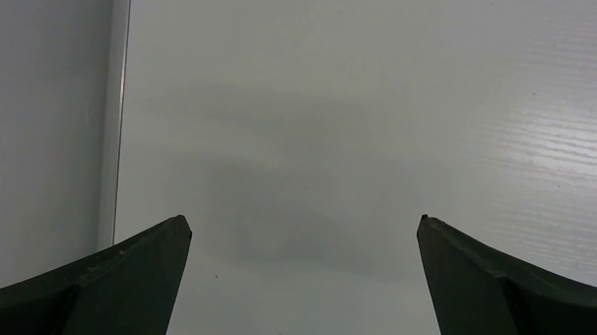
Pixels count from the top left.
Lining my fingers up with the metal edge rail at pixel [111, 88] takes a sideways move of 182 mm to the left.
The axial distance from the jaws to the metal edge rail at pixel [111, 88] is 210 mm.
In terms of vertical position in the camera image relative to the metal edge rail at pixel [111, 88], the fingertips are further down.
